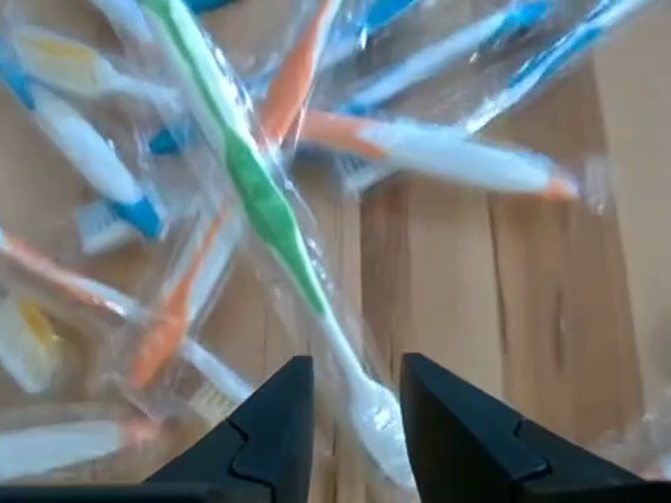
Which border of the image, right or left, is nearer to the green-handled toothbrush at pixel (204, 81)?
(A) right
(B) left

B

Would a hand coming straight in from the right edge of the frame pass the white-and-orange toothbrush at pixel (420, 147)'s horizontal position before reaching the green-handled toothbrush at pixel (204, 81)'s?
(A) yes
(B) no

A

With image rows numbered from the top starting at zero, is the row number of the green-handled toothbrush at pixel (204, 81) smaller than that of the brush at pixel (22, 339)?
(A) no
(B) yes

B

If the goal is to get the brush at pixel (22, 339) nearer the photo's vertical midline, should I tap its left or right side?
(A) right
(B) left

B

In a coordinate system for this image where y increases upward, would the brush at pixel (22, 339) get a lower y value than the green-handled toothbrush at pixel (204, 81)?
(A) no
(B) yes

B

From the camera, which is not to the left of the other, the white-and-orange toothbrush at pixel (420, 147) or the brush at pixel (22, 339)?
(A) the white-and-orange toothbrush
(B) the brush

A

